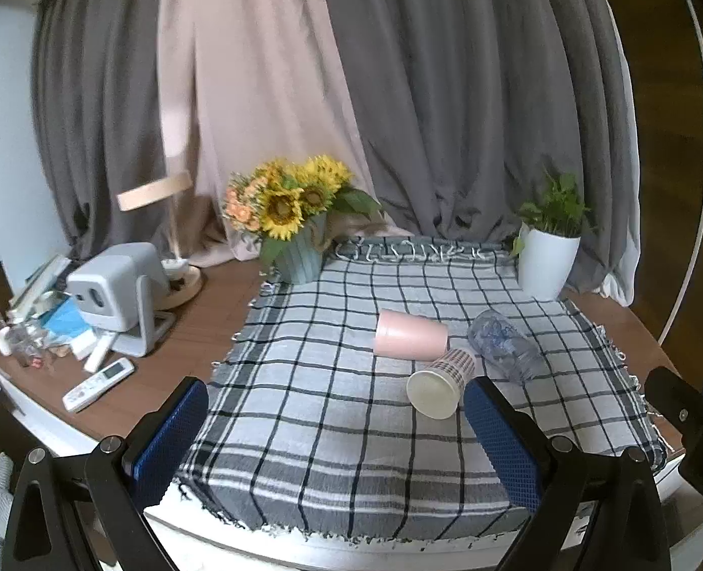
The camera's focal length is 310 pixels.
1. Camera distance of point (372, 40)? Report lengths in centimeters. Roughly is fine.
51 cm
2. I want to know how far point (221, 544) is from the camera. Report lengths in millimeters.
351 mm
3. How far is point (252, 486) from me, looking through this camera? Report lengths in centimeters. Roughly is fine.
29 cm
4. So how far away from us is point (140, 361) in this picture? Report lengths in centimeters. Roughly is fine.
47 cm
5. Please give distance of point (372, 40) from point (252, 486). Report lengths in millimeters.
798 mm
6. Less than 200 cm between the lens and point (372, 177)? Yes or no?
yes
